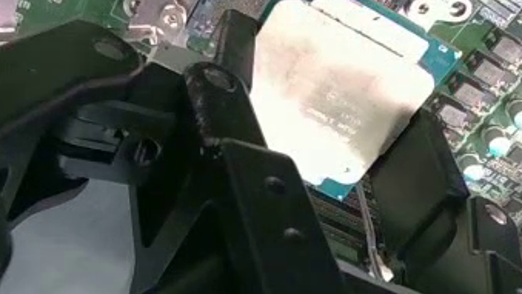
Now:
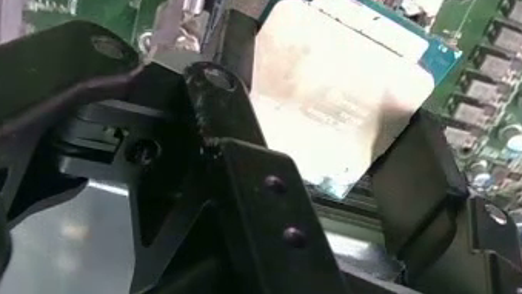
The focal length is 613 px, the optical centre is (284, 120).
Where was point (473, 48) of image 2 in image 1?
[451, 74]
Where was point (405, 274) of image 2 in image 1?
on the gripper
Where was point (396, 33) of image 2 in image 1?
moved
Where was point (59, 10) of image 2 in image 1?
out of view
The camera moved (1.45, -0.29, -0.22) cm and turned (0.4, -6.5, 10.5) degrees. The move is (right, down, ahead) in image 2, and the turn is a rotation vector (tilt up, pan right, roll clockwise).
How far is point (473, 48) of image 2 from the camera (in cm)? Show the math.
In image 1: (451, 74)
Lens distortion: small
With the camera's turn undone = (451, 74) rotated by (-0.4, 6.5, -10.5) degrees = (516, 39)
Parallax in x = 516 - 473 = 43 px
Pixels from centre = 516 - 284 = 232 px
Depth = (focal length × move right - pixels from centre × move ahead) / parallax = (613 × 1.45 - 232 × (-0.22)) / 43 = (888.85 - (-51.04)) / 43 = 939.89 / 43 = 21.9 cm
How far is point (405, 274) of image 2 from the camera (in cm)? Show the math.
In image 1: it moves with the camera, so can't triangulate
Depth ≈ 12.7 cm
